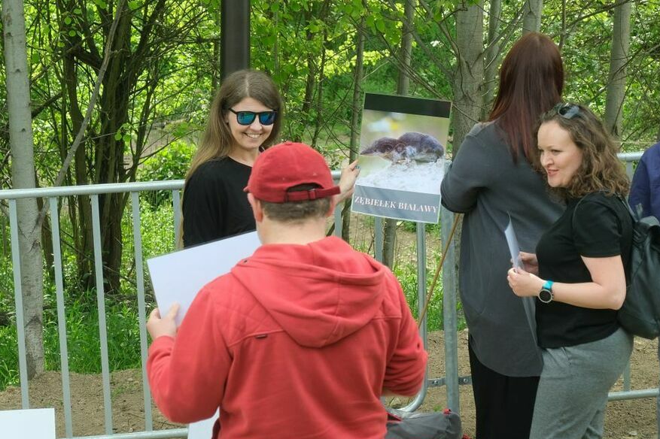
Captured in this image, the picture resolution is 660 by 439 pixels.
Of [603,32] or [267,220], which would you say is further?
[603,32]

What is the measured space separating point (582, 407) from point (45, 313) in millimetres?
7782

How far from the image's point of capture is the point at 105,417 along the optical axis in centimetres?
486

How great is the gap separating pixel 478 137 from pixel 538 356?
0.84 meters

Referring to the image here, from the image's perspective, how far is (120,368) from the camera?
8.17 metres

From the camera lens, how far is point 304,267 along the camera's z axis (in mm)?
2213

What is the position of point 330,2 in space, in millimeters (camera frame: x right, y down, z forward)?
(8, -2259, 10096)

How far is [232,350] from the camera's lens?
221 cm

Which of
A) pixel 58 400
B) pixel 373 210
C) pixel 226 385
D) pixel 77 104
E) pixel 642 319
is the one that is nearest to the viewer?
pixel 226 385

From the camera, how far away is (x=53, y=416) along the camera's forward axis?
452 cm

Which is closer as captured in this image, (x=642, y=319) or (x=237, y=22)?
(x=642, y=319)

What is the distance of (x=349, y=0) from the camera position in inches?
333

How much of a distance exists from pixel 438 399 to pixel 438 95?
3974 mm

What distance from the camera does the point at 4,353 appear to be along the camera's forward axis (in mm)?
8016

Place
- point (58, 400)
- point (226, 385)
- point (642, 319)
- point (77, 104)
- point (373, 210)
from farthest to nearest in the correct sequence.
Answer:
point (77, 104)
point (58, 400)
point (373, 210)
point (642, 319)
point (226, 385)

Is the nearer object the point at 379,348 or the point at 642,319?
the point at 379,348

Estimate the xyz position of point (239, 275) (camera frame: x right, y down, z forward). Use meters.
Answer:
(-0.21, 0.13, 2.23)

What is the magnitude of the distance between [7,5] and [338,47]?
19.5 feet

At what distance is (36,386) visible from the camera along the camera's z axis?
6.41 m

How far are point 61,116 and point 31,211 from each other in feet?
20.5

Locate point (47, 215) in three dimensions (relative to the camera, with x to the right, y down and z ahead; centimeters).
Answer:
(-324, -5, 1126)

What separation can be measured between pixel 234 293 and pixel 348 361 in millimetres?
321

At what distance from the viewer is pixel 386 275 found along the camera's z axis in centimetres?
240
